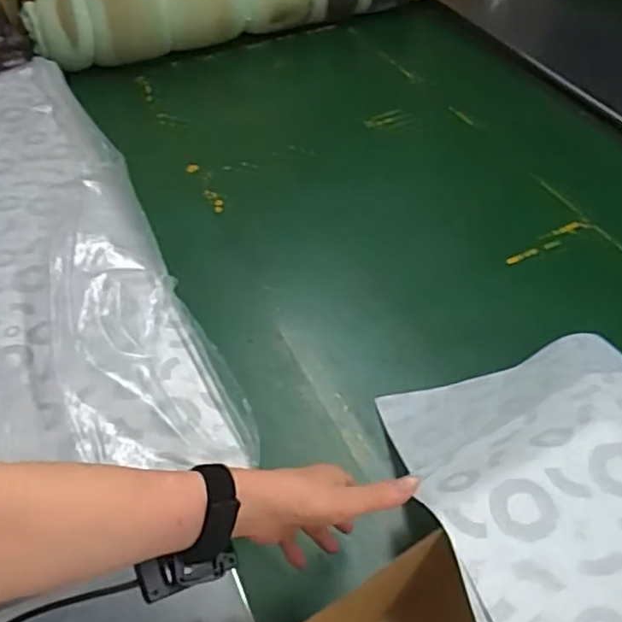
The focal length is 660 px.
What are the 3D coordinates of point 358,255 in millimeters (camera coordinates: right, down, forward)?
(63, -73, 876)

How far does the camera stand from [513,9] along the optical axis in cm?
145.0

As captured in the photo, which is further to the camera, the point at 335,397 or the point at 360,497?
the point at 335,397

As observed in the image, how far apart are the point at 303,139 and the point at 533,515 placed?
31.83 inches

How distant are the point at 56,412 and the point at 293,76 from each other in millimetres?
850

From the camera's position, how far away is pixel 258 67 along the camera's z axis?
1253 millimetres

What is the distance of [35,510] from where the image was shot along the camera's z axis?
347 mm

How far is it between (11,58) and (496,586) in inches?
46.60

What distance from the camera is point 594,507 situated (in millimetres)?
490

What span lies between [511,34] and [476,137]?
0.596 m

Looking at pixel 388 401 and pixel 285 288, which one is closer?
pixel 388 401

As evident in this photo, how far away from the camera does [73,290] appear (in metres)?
0.668

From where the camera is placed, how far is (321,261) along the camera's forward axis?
86.4 cm

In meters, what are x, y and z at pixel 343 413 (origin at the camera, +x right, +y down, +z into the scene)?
(0.035, 0.108, 0.695)

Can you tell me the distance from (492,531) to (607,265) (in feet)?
1.650

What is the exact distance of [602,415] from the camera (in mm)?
557

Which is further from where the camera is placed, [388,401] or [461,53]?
[461,53]

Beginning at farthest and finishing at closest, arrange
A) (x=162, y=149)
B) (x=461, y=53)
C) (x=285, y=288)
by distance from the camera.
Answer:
(x=461, y=53)
(x=162, y=149)
(x=285, y=288)

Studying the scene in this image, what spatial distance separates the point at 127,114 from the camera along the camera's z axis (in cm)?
112.3

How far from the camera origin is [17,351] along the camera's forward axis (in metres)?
0.697

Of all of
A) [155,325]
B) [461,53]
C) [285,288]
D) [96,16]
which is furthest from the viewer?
[461,53]

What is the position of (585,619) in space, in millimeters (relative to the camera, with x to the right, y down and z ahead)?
(184, 207, 438)

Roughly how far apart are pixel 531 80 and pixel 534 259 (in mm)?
519
